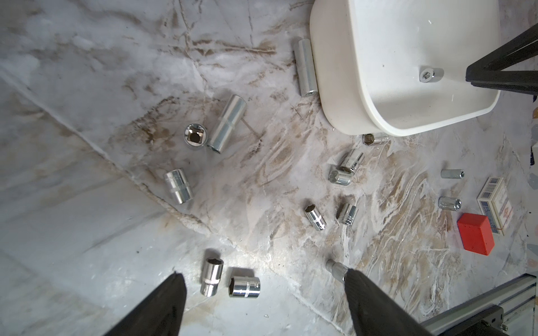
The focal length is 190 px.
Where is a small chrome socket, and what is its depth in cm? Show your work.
Location: (314, 217)
Edge pixels: (307, 206), (322, 229)
Span in pixels = sqrt((322 - 307)^2 + (229 - 206)^2) = 27 px
True span ≈ 2.7 cm
Depth = focal length * true span / span in pixels = 190 * 2.7 / 27 = 19.0 cm
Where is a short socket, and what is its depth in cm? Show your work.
Location: (243, 287)
Edge pixels: (229, 286), (260, 288)
Span in pixels = sqrt((260 - 229)^2 + (288 - 286)^2) = 31 px
True span ≈ 2.8 cm
Depth = focal length * true span / span in pixels = 190 * 2.8 / 31 = 17.2 cm
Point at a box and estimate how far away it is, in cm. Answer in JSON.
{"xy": [473, 224], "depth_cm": 30.7}
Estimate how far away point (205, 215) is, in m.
0.166
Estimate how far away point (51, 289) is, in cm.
12.8
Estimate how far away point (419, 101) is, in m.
0.272
